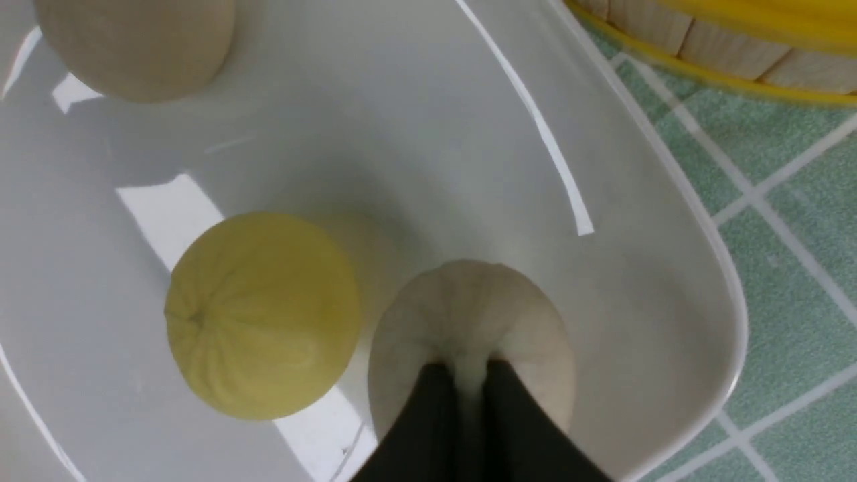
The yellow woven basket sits 10.4 cm from the camera.
